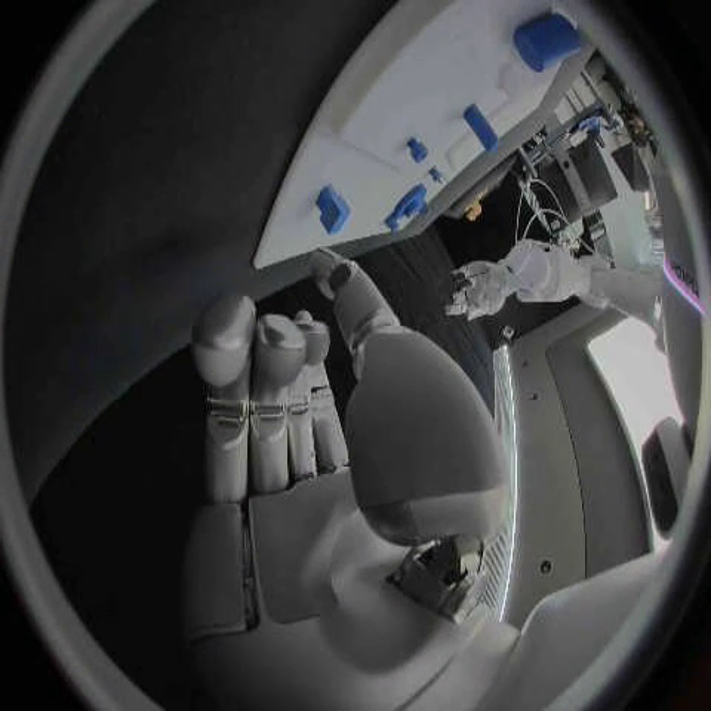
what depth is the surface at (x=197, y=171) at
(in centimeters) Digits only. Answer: 6.3
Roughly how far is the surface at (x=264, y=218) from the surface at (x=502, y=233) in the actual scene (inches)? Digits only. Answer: 120.0
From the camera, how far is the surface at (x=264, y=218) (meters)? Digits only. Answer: 0.129
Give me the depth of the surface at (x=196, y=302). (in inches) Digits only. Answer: 5.4
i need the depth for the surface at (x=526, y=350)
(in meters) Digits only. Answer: 2.102
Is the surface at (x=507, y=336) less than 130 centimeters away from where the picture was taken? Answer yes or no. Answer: no
